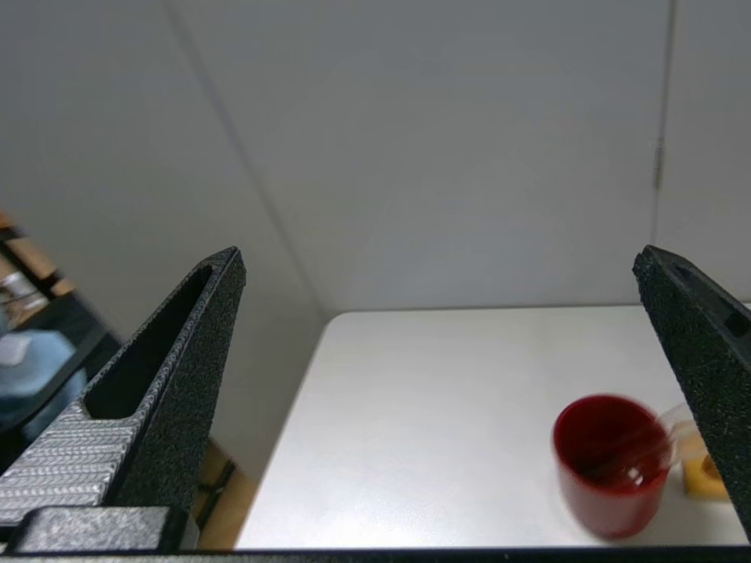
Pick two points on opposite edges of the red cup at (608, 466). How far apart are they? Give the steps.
True span ≈ 8.0 cm
Edge pixels: (559, 475), (669, 455)
Apparent span = √((669 - 559)² + (475 - 455)²) = 112 px
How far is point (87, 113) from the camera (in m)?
0.56
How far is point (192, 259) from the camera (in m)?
0.70
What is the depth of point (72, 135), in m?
0.59
